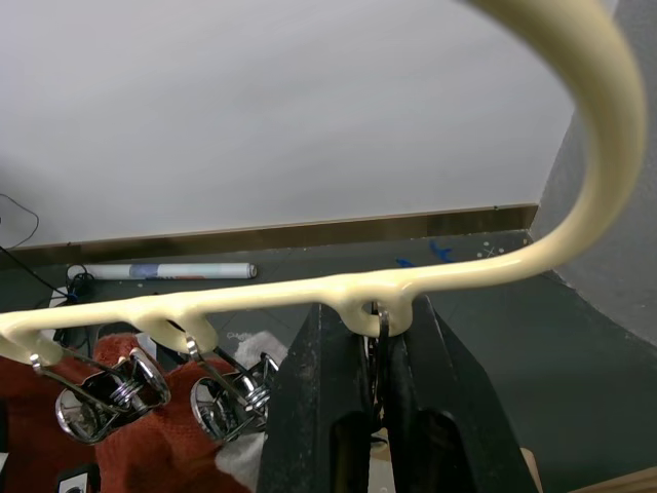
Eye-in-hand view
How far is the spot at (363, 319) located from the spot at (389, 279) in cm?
0.9 centimeters
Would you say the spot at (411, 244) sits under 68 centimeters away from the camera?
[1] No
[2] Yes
[1]
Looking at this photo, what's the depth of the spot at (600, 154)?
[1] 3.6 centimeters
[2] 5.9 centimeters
[2]
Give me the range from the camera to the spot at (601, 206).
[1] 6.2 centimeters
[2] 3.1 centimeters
[1]
